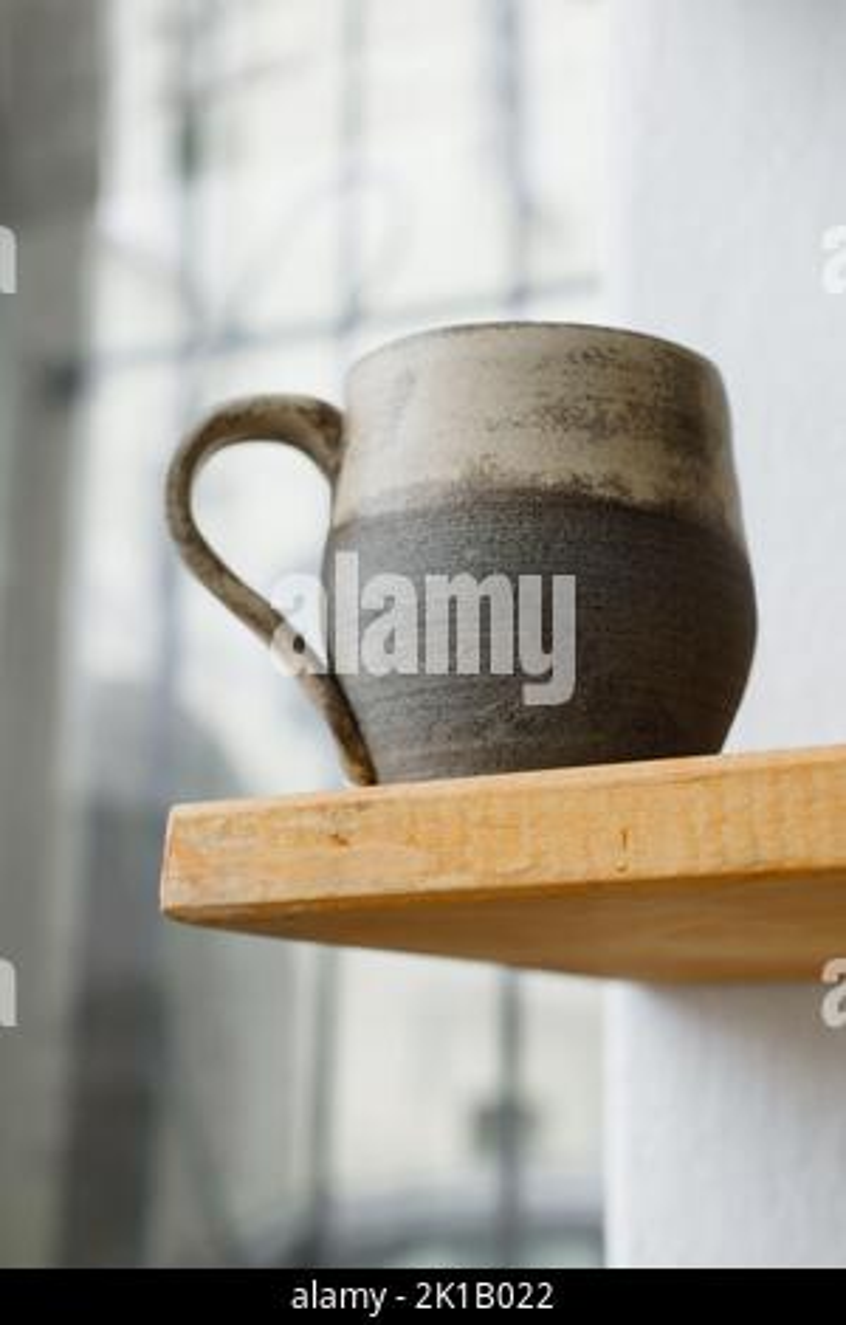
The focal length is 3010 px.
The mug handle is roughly 0.037 m across.
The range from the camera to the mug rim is 0.629 m.
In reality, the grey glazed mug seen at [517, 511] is 0.123 m wide.
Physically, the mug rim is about 0.075 m in length.
